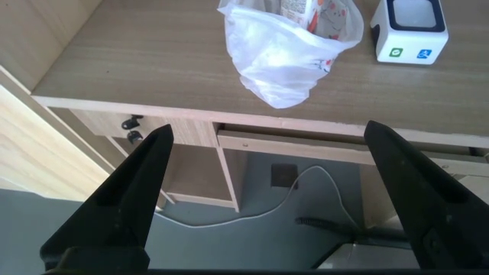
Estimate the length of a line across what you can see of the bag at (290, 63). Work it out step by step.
Physical size ~ 11.9 cm
Opposite edges: (290, 20), (290, 106)
Size in the image = 106 - 20 = 86 px
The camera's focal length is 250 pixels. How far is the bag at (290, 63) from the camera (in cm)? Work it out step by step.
Distance = focal length * physical size / size in the image = 250 * 11.9 / 86 = 34.6 cm
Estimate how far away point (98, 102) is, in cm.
43.5
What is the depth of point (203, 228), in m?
1.033
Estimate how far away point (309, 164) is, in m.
1.150
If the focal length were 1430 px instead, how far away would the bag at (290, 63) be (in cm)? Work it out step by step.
Distance = focal length * physical size / size in the image = 1430 * 11.9 / 86 = 197.9 cm
